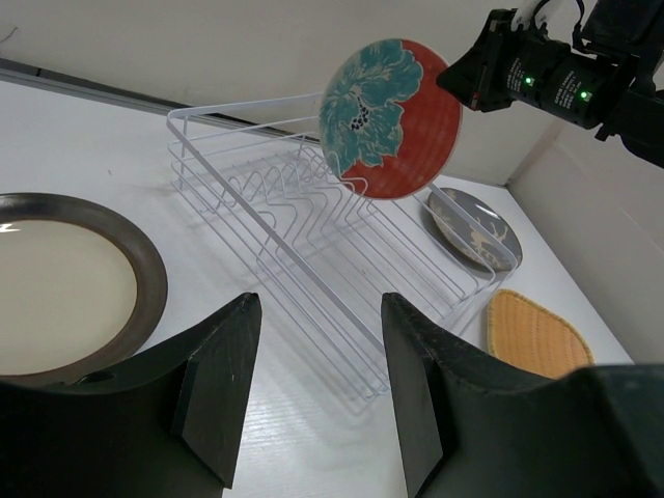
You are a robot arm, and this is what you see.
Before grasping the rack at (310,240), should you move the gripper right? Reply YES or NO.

NO

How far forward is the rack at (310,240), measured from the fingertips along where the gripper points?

~30.7 centimetres

